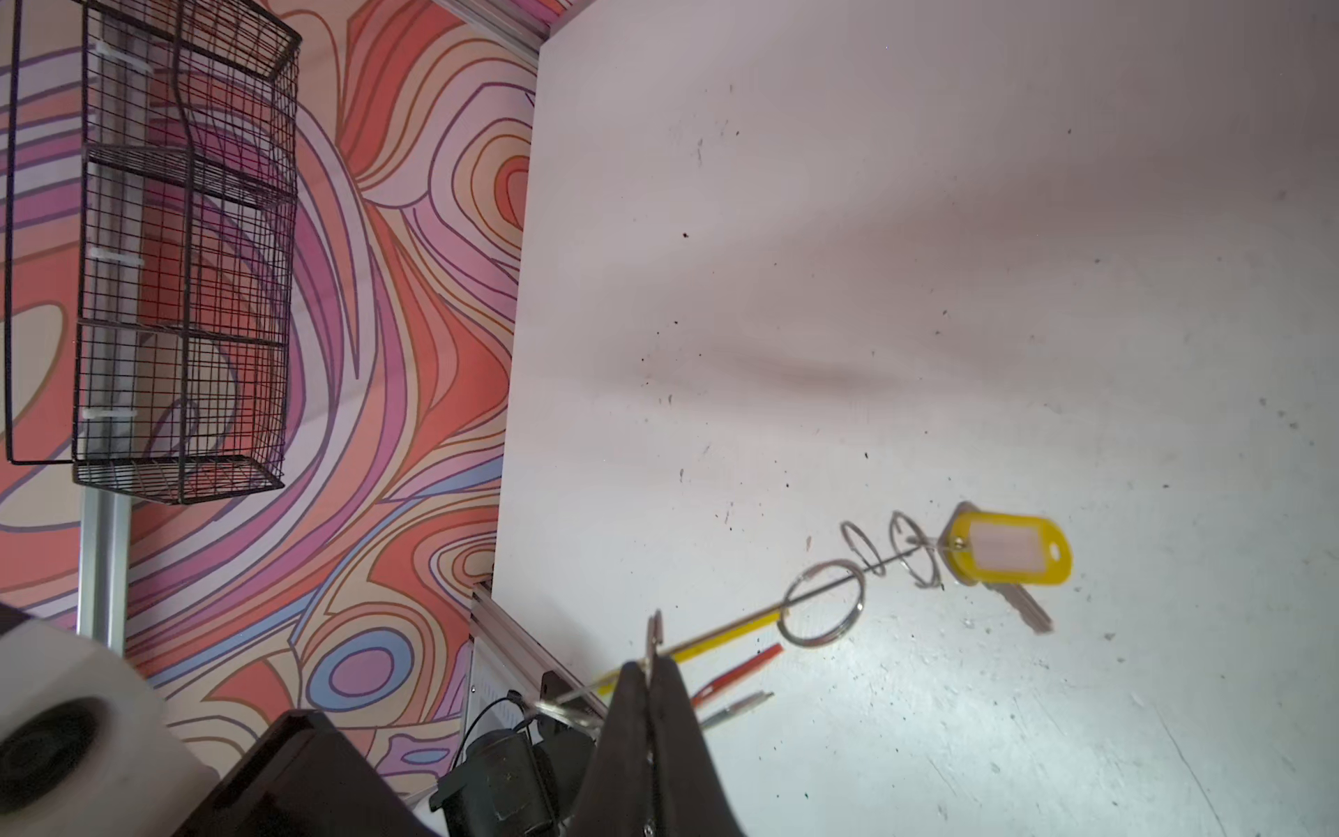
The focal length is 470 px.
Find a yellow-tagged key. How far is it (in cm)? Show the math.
Position in the image: (1001, 547)
Edges: (1004, 583), (1011, 515)
Size in the image = sqrt((1011 - 1004)^2 + (583 - 515)^2) = 68 px
Real size ≈ 3.4 cm
Distance = focal length * real size / size in the image = 470 * 3.4 / 68 = 23.5 cm
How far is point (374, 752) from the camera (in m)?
0.62
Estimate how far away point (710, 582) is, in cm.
38.3
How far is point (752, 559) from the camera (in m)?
0.35
